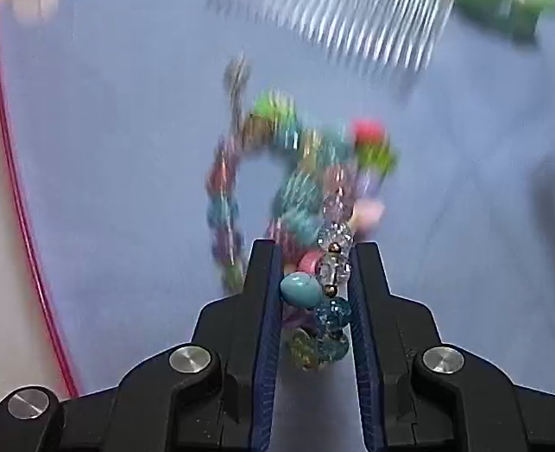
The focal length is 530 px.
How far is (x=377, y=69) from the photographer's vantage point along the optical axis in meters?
0.17

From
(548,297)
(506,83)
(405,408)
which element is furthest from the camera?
(506,83)

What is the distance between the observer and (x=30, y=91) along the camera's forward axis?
149 mm

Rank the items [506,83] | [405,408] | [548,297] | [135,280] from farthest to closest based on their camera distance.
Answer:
[506,83] → [548,297] → [135,280] → [405,408]

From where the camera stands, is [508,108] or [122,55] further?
[508,108]

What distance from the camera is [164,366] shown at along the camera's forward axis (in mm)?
80

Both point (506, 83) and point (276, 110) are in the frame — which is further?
point (506, 83)

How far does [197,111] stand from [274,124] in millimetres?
24

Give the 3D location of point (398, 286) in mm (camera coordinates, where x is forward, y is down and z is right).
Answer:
(156, 19, 35)

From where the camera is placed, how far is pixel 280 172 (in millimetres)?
159

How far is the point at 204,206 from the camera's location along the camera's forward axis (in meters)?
0.15

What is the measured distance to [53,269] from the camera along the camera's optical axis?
13.8 cm

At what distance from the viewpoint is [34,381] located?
0.13 meters

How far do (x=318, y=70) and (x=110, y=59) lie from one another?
68mm

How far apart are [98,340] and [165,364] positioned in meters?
0.06

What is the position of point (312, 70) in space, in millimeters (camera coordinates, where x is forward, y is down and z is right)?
(170, -51, 11)

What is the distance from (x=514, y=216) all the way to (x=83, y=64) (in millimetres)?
150

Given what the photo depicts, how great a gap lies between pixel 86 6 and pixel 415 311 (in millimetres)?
141

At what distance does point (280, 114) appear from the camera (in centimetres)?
16.1

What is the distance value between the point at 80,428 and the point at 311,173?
0.340 ft

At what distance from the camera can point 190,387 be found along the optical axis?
0.249 ft

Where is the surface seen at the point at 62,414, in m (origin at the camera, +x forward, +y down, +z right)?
(0.071, 0.029, -0.032)
